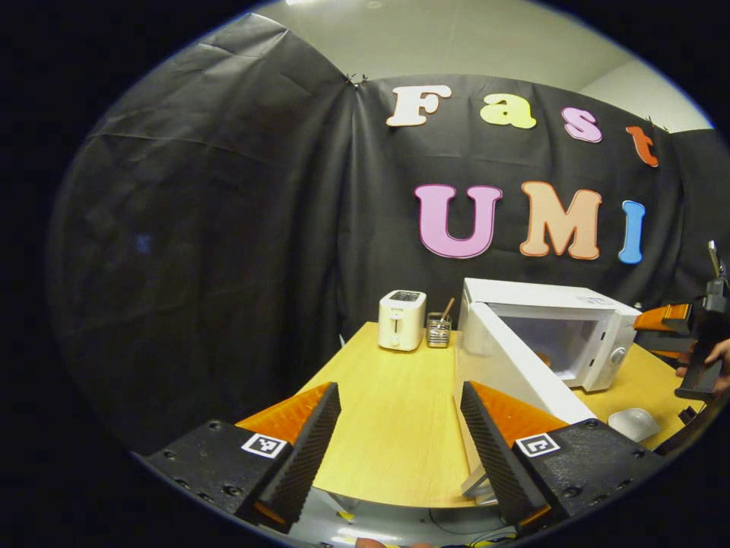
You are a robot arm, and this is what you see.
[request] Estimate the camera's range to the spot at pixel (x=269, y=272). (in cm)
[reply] About 63.4 centimeters.
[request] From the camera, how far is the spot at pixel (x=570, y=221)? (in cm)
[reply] About 60.2 centimeters.
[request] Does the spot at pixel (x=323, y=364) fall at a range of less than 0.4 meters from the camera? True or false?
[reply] False.
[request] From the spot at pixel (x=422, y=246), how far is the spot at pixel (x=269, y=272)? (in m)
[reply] About 0.514 meters.
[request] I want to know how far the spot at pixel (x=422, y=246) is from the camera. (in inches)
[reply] About 32.7 inches.
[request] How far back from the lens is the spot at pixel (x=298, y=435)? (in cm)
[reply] About 8.3 centimeters.
